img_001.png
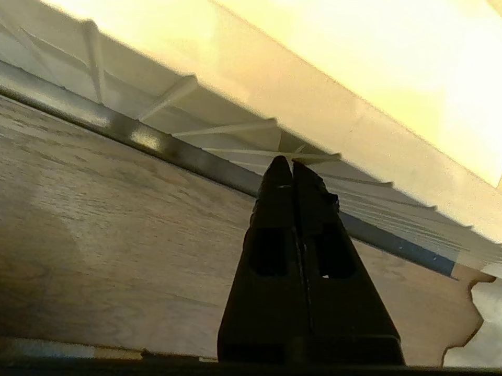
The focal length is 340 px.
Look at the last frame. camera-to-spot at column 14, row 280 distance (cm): 42.8
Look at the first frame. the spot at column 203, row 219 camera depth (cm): 51.7
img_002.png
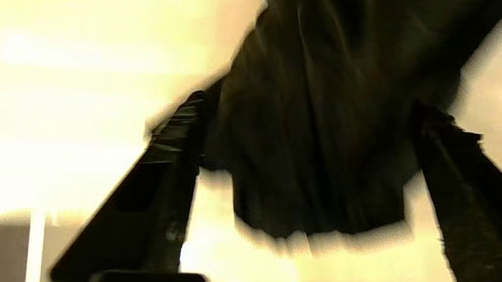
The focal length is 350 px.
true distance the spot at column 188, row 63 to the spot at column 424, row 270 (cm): 30.3
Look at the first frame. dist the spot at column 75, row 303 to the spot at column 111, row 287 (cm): 4.8
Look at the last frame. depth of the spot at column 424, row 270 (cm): 34.3
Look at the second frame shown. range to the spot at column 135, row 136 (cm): 23.4
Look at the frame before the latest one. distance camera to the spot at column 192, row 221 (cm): 51.1
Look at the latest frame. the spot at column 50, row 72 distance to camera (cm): 23.6
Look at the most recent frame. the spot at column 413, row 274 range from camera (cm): 34.4
